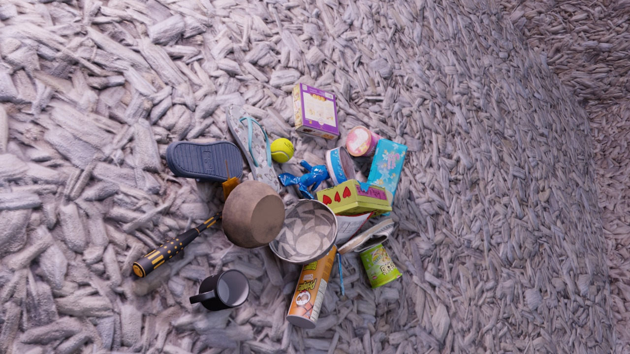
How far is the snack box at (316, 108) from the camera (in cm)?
137.0
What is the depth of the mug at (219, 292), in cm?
96.2
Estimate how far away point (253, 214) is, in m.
1.025
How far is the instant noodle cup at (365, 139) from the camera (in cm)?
144.6
